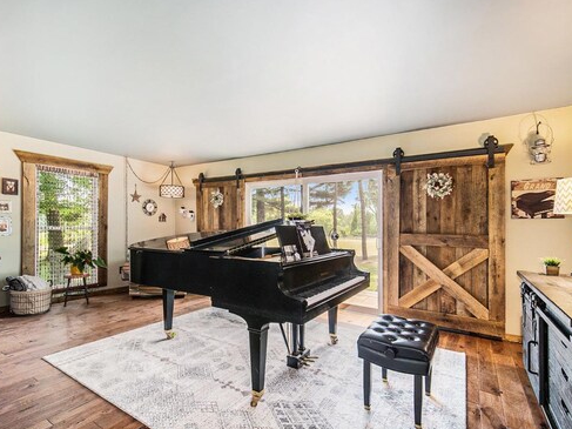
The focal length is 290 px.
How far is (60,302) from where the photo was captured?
4.68m

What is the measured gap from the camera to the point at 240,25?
1983 millimetres

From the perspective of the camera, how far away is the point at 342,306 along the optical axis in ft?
15.7

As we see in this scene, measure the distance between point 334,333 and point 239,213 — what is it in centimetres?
303

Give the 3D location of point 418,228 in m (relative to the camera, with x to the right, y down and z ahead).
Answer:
(1.78, 0.21, 4.14)

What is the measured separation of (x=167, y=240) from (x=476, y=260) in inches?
157

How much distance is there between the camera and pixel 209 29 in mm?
2028

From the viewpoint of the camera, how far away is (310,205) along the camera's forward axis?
508cm

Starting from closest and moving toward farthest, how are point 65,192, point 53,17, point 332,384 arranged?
point 53,17 → point 332,384 → point 65,192

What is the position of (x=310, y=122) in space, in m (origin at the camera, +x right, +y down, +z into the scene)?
(0.30, -1.17, 3.87)

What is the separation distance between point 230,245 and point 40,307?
11.2 ft

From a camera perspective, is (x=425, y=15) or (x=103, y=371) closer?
(x=425, y=15)

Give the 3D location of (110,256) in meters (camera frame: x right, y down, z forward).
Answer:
(-3.43, 0.84, 5.49)

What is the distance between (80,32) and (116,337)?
304cm

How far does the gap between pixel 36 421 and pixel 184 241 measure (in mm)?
2468

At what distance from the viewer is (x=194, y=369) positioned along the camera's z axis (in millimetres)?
2603

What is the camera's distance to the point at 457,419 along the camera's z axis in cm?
205

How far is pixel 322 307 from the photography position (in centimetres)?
218

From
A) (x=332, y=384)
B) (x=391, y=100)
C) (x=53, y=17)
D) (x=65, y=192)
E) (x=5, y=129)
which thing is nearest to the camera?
(x=53, y=17)

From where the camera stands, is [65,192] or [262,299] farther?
[65,192]

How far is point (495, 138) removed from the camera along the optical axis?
3.70 meters

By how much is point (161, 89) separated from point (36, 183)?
134 inches

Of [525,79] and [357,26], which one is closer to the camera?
[357,26]
